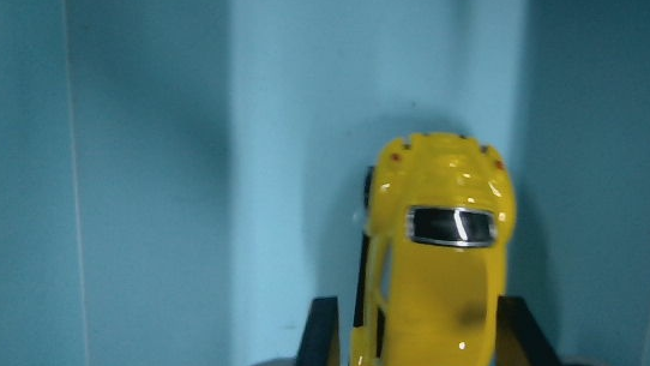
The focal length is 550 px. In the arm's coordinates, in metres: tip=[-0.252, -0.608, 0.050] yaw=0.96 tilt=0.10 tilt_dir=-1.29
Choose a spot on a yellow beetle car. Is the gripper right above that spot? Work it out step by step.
Yellow beetle car: pixel (440, 203)
Where the gripper would land: (417, 325)
Offset right in the picture ≈ 0.007 m
Offset up in the picture ≈ 0.038 m
Picture right, in the arm's axes = (cos(yaw), sin(yaw)) = (cos(0.96), sin(0.96)) = (0.574, 0.819)
Picture up, in the arm's axes = (-sin(yaw), cos(yaw)) = (-0.819, 0.574)
Move = offset right · picture right + offset up · picture up = 0.007 · (0.574, 0.819) + 0.038 · (-0.819, 0.574) = (-0.027, 0.028) m
Goal = tip + move = (-0.252, -0.608) + (-0.027, 0.028) = (-0.279, -0.580) m
Length of the move = √((-0.027)² + 0.028²) = 0.039 m
Lined up (within 0.02 m)? 0.039 ≥ 0.02, so no
